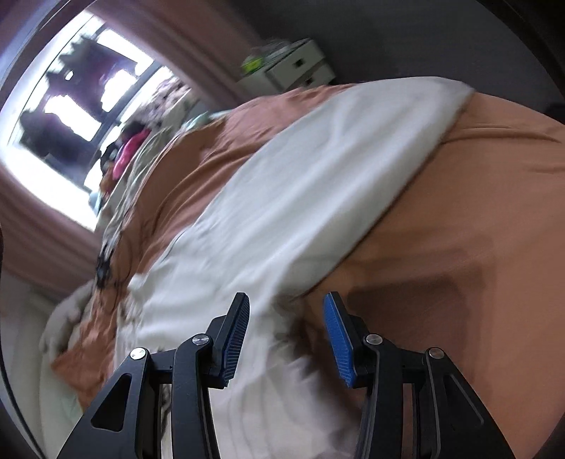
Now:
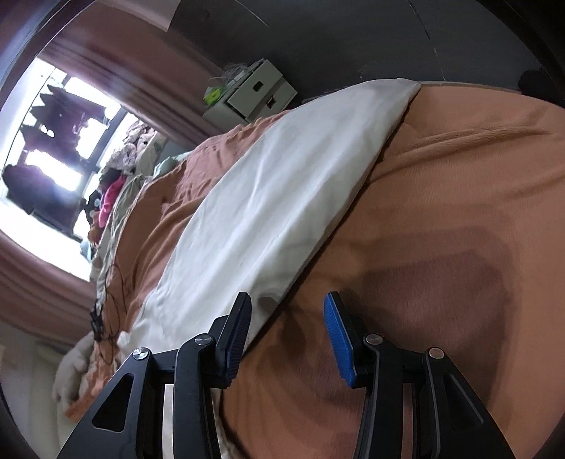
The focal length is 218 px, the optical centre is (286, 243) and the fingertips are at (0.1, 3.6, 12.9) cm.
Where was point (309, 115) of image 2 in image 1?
[383, 89]
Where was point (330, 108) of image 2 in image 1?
[403, 88]
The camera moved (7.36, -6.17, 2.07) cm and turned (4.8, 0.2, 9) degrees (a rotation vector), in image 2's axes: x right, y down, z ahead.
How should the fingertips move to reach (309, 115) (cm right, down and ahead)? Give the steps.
Match in image 1: (383, 89)
Lens distortion: too large to triangulate
Depth by eye ≈ 22.6 cm
Right of the camera ≈ 2.7 cm
Down from the camera ≈ -15.2 cm
From the fingertips = (right, down, depth) − fingertips = (2.7, -15.2, 22.6) − (0.1, 3.6, 12.9) = (2.6, -18.8, 9.7) cm
Between the fingers? no
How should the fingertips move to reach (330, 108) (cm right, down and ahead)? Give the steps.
Match in image 1: (403, 88)
Lens distortion: too large to triangulate
Depth by eye ≈ 20.0 cm
Right of the camera ≈ 4.8 cm
Down from the camera ≈ -14.6 cm
From the fingertips = (right, down, depth) − fingertips = (4.8, -14.6, 20.0) − (0.1, 3.6, 12.9) = (4.7, -18.2, 7.1) cm
Between the fingers? no
